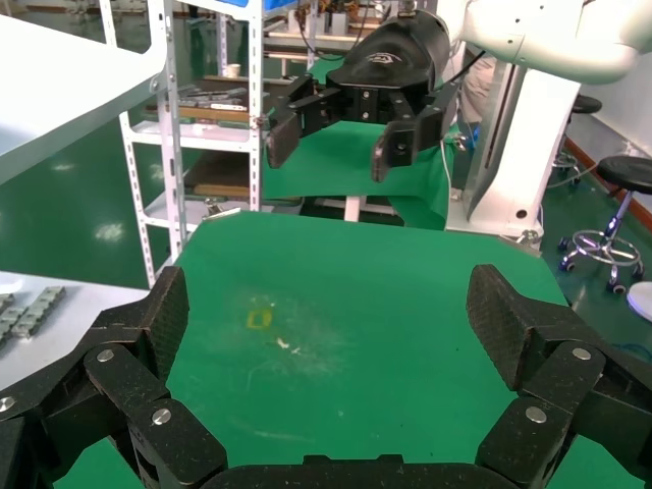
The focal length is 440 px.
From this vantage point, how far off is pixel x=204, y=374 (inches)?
20 inches

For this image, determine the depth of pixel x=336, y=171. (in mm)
1444 millimetres

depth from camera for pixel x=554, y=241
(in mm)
2642 millimetres

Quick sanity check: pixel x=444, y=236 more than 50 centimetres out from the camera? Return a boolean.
true

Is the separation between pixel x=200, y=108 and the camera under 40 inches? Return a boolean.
false

